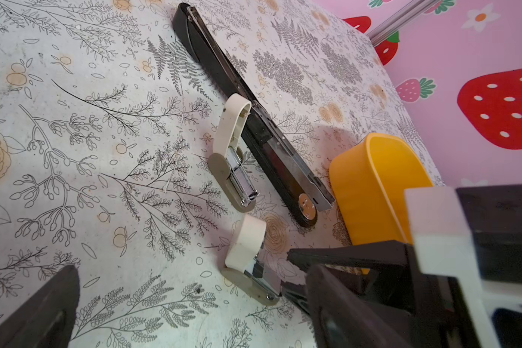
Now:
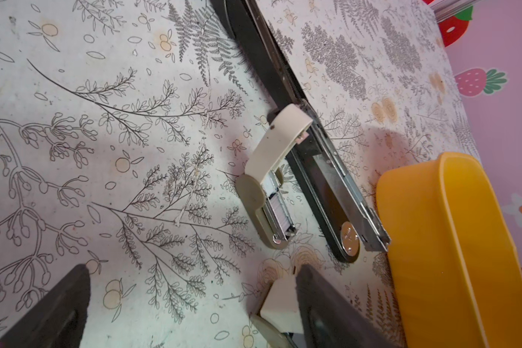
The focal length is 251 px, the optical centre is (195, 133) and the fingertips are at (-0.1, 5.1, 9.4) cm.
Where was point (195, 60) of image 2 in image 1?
[170, 78]
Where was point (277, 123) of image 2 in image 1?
[226, 106]
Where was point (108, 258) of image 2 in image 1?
[114, 211]
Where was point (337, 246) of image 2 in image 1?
[298, 213]
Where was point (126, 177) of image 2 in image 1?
[124, 157]
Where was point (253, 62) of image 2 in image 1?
[215, 79]
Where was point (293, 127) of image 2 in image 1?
[237, 106]
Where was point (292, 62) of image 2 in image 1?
[247, 78]
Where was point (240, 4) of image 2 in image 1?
[199, 38]
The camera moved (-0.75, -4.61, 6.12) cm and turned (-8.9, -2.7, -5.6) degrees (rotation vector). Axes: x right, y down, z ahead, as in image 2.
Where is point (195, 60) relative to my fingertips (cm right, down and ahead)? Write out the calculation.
Same point in image 1: (170, 78)
Lens distortion: small
With the camera's turn undone = (170, 78) rotated by (8.9, 2.7, 5.6) degrees = (189, 34)
Shift in y = 34 - 60 = -26 px
Pixels from centre = 34 - 133 = -99 px
Depth = (focal length · move down - pixels from centre · move ahead) / shift = (251 · (-4.61) - (-99) · 6.12) / (-26) = (-1157.11 - (-605.88)) / (-26) = -551.23 / (-26) = 21.2 cm
Right of the camera ≈ 0.0 cm
Down from the camera ≈ -5.8 cm
From the fingertips = (right, down, depth) - fingertips = (0.0, -5.8, 21.2) - (-0.1, 5.1, 9.4) = (0.1, -10.9, 11.8) cm
Between the fingers? no
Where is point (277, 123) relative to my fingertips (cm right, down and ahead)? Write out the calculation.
Same point in image 1: (226, 106)
Lens distortion: small
With the camera's turn undone = (226, 106) rotated by (8.9, 2.7, 5.6) degrees = (244, 69)
Shift in y = 69 - 123 = -54 px
Pixels from centre = 69 - 133 = -64 px
Depth = (focal length · move down - pixels from centre · move ahead) / shift = (251 · (-4.61) - (-64) · 6.12) / (-54) = (-1157.11 - (-391.68)) / (-54) = -765.43 / (-54) = 14.2 cm
Right of the camera = (x - centre x) · depth / focal length = (277 - 195) · 14.2 / 251 = 4.6 cm
Down from the camera = (y - centre y) · depth / focal length = (123 - 133) · 14.2 / 251 = -0.6 cm
From the fingertips = (right, down, depth) - fingertips = (4.6, -0.6, 14.2) - (-0.1, 5.1, 9.4) = (4.7, -5.7, 4.8) cm
Between the fingers? no
